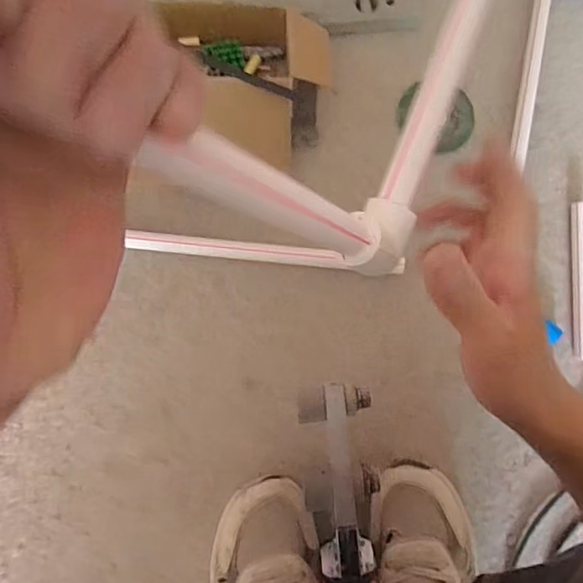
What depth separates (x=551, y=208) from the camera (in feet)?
1.815

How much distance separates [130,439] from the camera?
0.569 m

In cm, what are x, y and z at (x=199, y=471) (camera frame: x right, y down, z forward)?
(-9.6, 19.2, 56.3)

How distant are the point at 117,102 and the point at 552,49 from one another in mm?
617

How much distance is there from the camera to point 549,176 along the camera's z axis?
555 mm

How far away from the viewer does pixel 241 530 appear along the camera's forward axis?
1.670 ft

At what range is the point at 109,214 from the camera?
0.141m

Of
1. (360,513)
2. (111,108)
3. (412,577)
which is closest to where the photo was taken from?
(111,108)

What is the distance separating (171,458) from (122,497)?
62mm

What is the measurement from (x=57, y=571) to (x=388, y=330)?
16.76 inches

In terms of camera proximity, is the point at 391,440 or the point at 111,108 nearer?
the point at 111,108

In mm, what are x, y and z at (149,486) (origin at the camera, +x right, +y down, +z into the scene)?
(-147, 205, 563)

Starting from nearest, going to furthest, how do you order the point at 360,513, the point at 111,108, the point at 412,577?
the point at 111,108 < the point at 412,577 < the point at 360,513

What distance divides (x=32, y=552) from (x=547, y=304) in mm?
620

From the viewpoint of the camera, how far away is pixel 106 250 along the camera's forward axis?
0.141 metres

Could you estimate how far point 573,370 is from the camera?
1.775ft

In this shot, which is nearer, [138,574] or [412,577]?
[412,577]

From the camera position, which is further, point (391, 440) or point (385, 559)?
point (391, 440)

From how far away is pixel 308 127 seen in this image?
56.7 centimetres

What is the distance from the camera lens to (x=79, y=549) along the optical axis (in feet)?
1.848

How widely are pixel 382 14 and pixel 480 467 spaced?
1.789ft

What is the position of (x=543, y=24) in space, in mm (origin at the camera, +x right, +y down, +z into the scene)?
(307, -326, 537)

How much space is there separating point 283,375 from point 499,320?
348mm
